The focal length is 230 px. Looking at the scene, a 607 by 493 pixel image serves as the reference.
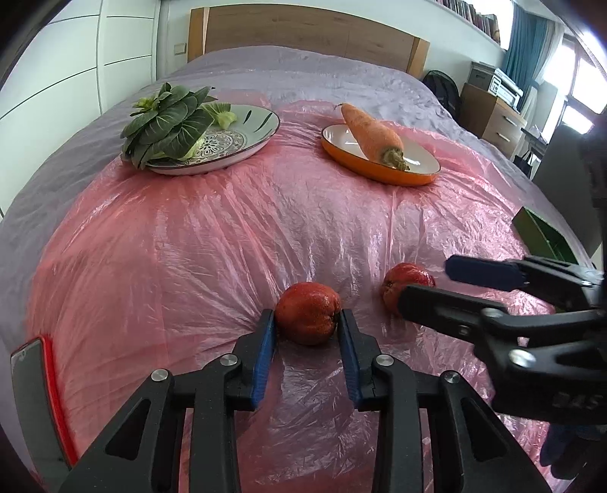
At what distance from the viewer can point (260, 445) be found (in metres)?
0.07

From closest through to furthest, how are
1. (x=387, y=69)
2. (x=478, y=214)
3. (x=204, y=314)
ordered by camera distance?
(x=204, y=314) → (x=478, y=214) → (x=387, y=69)

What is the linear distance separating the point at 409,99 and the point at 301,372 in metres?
1.12

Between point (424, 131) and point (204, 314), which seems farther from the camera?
point (424, 131)

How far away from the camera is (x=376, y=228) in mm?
177

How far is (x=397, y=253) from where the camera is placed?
161 mm

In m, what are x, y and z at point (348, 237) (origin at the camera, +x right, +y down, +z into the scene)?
(0.032, -0.013, 0.165)

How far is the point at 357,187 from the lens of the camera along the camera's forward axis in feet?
0.71

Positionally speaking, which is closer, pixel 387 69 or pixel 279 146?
pixel 279 146

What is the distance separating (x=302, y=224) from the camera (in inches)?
6.48

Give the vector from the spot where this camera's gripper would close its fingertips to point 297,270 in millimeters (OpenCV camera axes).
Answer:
(-4, -26, 8)

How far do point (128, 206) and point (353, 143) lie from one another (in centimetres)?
26.9

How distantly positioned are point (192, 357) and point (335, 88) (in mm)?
778

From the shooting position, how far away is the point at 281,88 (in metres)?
0.48

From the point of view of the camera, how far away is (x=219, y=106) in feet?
0.98

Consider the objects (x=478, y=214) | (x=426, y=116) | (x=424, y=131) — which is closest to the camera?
(x=478, y=214)

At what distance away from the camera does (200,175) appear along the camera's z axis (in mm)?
194

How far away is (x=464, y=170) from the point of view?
303 mm

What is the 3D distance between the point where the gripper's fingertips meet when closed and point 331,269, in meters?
0.03

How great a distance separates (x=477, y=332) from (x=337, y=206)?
14.5 cm

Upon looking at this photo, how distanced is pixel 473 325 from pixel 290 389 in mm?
82

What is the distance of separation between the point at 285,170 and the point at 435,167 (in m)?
0.20

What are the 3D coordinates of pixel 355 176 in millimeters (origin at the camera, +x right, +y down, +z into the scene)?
(56, -87, 240)

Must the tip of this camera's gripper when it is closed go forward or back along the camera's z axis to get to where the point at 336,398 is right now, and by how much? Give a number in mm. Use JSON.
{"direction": "back", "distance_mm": 36}

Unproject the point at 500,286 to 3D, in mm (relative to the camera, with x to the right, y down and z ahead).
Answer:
(124, 19, 108)

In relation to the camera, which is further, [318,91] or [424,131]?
[318,91]

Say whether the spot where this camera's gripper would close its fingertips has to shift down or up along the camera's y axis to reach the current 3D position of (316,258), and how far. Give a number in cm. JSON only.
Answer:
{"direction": "up", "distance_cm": 3.3}
